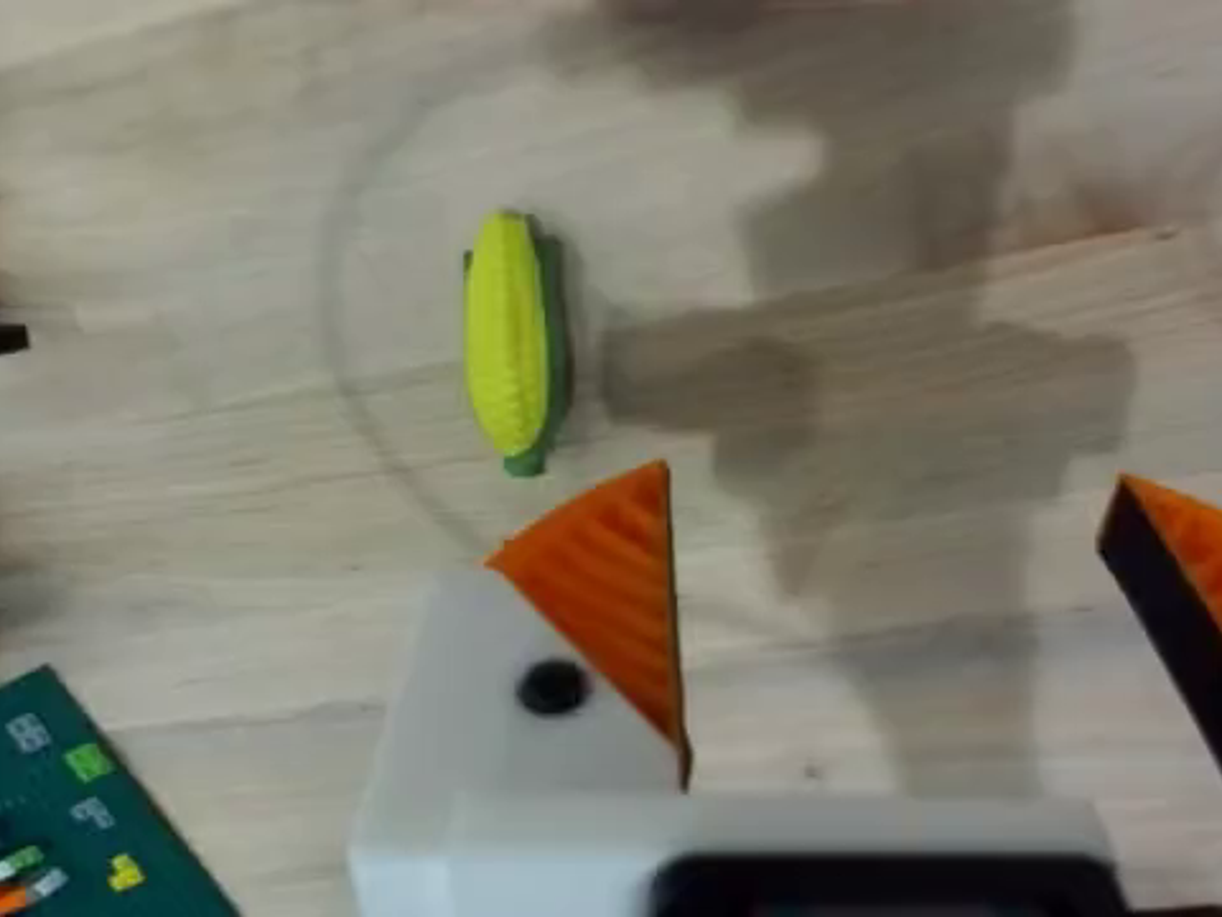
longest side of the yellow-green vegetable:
93 millimetres
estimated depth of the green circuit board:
440 millimetres
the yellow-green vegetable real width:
38 millimetres
